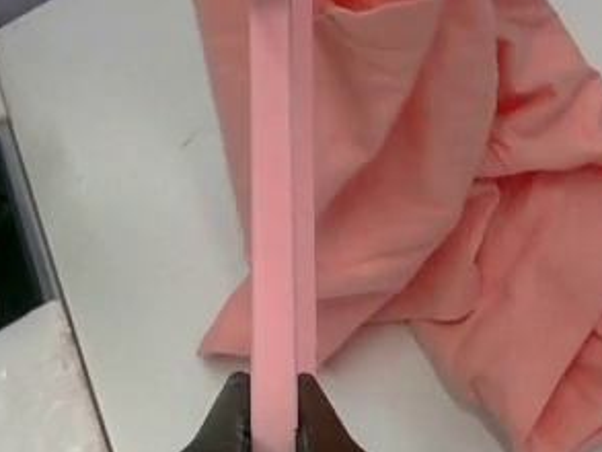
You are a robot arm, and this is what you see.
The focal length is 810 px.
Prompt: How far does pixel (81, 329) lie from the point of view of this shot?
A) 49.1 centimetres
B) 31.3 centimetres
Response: A

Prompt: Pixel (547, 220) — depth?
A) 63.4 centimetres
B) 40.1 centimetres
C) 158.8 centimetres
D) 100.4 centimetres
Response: B

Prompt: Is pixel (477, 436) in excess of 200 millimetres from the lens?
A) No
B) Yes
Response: B

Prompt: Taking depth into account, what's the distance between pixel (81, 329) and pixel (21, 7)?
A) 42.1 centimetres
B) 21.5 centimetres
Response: A

